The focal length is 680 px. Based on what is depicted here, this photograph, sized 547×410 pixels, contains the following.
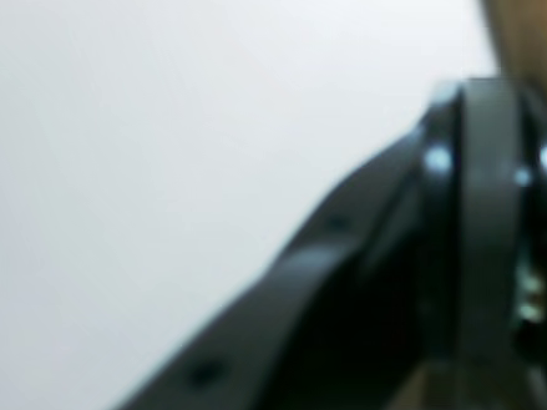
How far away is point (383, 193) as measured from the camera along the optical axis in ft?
0.294

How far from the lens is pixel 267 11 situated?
4.64 inches

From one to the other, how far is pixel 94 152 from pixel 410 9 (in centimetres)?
5.7

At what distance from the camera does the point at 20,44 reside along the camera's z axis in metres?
0.125

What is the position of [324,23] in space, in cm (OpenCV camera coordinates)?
(0.9, -3.1, 11.6)

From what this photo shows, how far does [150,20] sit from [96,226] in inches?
1.37

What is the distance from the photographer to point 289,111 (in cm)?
11.7

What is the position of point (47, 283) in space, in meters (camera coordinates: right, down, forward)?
(-0.034, 0.012, 0.125)

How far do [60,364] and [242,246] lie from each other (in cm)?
3.4

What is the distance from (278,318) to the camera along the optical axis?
7.2cm

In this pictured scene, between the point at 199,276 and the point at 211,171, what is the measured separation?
0.057 ft

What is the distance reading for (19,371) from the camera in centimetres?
12.6

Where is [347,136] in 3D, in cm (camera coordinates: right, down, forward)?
(1.3, -1.2, 11.6)

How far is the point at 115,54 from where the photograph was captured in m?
0.123

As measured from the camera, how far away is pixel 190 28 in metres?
0.120

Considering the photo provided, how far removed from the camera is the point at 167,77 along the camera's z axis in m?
0.121
